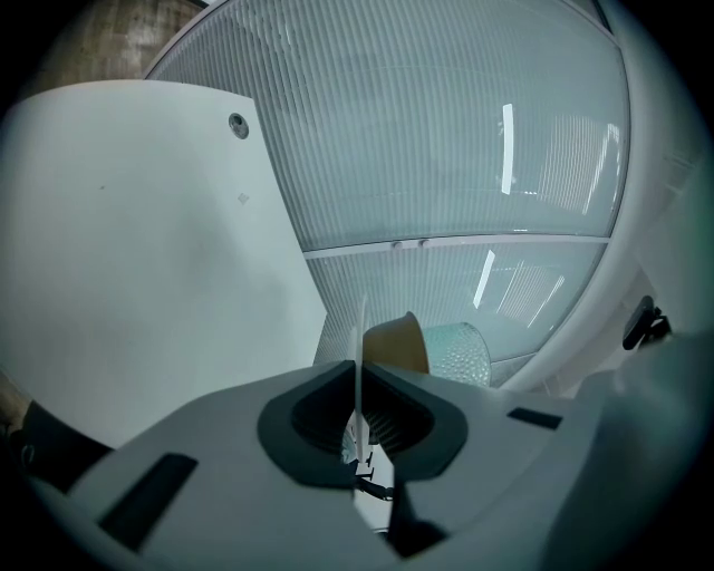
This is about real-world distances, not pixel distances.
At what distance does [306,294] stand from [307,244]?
20.7cm

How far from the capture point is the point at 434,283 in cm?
71.5

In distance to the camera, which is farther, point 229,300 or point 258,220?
point 258,220

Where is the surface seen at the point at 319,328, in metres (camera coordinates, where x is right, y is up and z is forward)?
(-0.162, -0.184, 0.678)

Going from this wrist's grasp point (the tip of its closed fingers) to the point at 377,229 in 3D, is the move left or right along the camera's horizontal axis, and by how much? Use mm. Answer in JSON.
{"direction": "right", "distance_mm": 61}

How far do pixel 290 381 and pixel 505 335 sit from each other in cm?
138.7

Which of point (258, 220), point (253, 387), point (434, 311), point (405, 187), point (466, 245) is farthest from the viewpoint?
point (434, 311)

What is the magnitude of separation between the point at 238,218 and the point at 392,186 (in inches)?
17.79

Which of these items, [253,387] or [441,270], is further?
[441,270]

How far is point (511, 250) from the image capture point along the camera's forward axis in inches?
22.47

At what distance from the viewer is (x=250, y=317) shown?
1.058 ft

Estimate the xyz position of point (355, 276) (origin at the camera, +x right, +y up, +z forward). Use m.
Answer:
(-0.014, 0.036, 0.724)

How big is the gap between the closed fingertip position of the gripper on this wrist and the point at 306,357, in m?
0.517

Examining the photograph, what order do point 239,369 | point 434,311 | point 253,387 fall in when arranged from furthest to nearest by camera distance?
1. point 434,311
2. point 239,369
3. point 253,387

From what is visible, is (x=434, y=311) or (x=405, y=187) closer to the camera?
(x=405, y=187)

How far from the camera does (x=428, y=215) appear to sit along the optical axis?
1.781 feet

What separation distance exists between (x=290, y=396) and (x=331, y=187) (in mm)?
588

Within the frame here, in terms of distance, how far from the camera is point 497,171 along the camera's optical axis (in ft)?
1.338

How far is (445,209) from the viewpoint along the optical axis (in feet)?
1.708

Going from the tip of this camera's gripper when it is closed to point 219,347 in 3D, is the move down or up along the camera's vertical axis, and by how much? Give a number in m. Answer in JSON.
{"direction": "down", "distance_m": 0.058}

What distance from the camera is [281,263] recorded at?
45.3 cm

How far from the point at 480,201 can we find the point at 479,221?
2.97 inches

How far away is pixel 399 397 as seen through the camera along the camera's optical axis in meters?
0.068

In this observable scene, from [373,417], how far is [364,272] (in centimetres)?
63.5

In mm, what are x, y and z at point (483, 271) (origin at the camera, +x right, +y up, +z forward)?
(557, 57, 651)

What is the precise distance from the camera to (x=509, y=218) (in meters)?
0.494

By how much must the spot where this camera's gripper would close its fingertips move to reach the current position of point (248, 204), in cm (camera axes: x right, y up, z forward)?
(-25.8, 23.4, 21.2)
